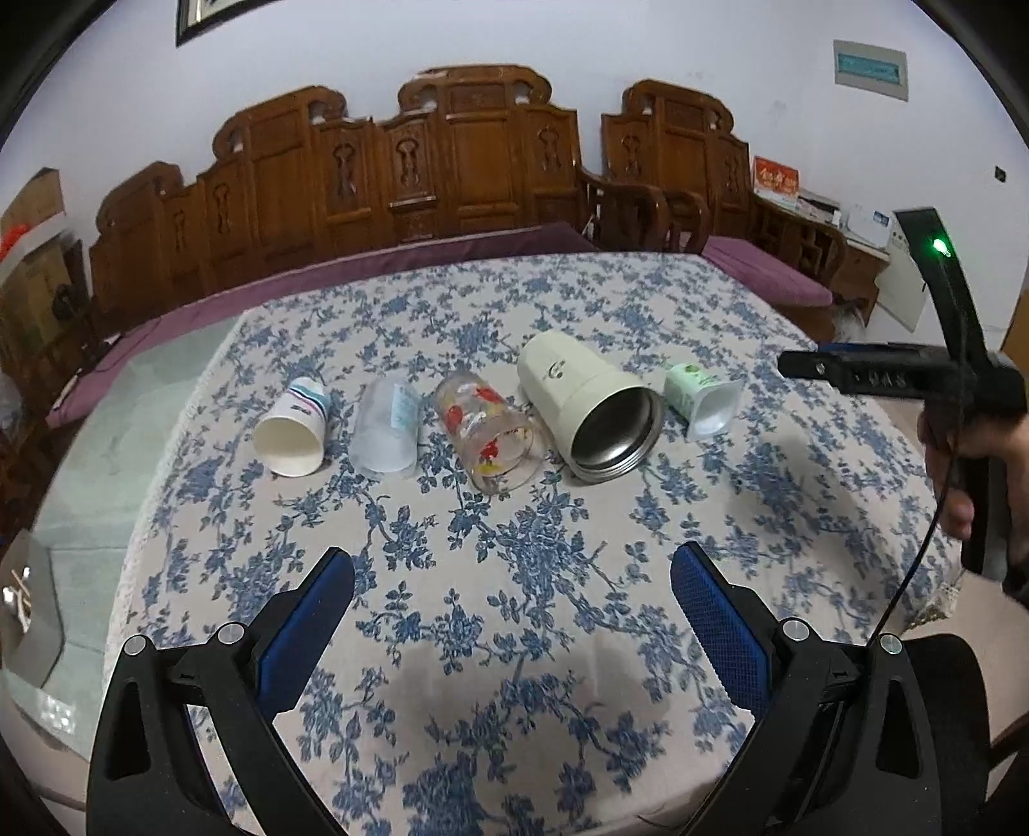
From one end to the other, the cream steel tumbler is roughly 6 in.
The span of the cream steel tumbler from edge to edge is 3 in.
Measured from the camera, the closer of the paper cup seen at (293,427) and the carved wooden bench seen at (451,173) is the paper cup.
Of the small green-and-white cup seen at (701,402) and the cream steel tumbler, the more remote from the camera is the small green-and-white cup.
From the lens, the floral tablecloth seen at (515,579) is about 10 in away.
